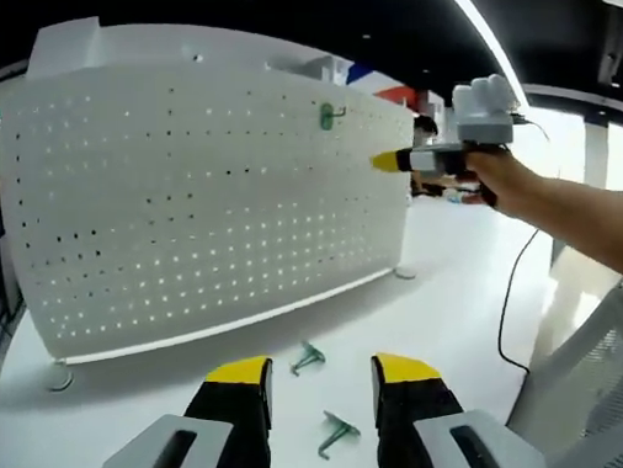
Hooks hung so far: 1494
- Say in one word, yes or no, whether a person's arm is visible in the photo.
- Yes
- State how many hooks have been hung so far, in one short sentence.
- So far, 1494 hooks have been hung.
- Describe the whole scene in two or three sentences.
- A white pegboard stands on a white table, with one green hook attached near its top and two more green hooks lying on the table in front of it. On the right, a person's arm reaches in holding a handheld device with a yellow tip. The yellow-tipped fingers of the camera's own gripper are visible at the bottom.
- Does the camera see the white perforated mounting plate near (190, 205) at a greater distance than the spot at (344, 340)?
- No
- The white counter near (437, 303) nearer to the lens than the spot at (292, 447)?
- No
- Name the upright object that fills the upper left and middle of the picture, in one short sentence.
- It is a white pegboard full of small holes.
